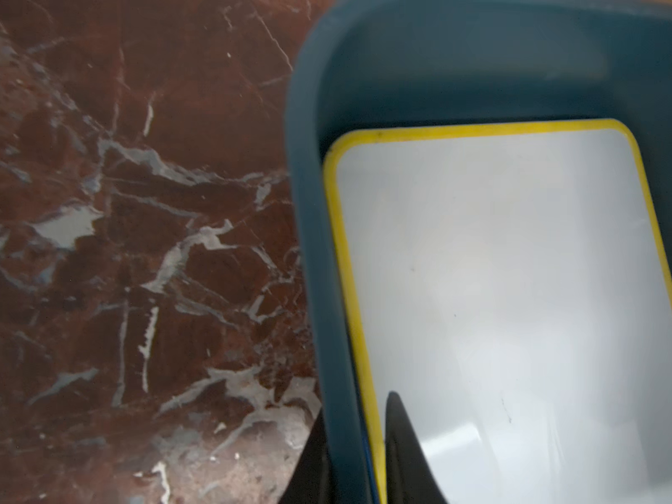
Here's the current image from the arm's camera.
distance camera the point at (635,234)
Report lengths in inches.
6.2 in.
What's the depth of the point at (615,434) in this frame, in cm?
13.5 cm.
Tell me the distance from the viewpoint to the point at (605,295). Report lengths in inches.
5.7 in.
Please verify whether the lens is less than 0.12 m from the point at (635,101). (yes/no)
No.
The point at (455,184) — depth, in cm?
13.1 cm.
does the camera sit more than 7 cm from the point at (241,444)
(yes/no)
Yes.
